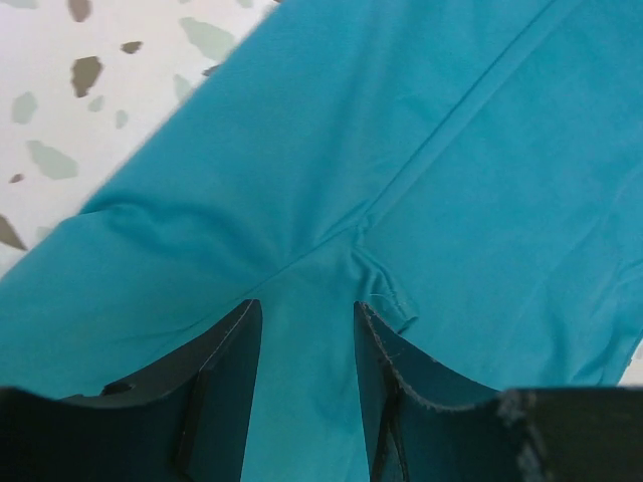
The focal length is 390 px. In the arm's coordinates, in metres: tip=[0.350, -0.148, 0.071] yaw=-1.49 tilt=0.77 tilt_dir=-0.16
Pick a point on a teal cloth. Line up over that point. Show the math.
Teal cloth: at (423, 160)
Going straight down, the gripper lands at: (285, 280)
Offset right in the picture ≈ 0.078 m
Offset up in the picture ≈ 0.065 m
Picture right, in the arm's axes = (cos(yaw), sin(yaw)) = (cos(-1.49), sin(-1.49)) = (0.081, -0.997)
Picture up, in the arm's axes = (-sin(yaw), cos(yaw)) = (0.997, 0.081)
Move = offset right × picture right + offset up × picture up = 0.078 × (0.081, -0.997) + 0.065 × (0.997, 0.081) = (0.071, -0.073) m
Goal = tip + move = (0.350, -0.148) + (0.071, -0.073) = (0.421, -0.221) m
Distance to move = √(0.071² + (-0.073)²) = 0.102 m
Lined up before the move (within 0.02 m)? 0.102 ≥ 0.02, so no
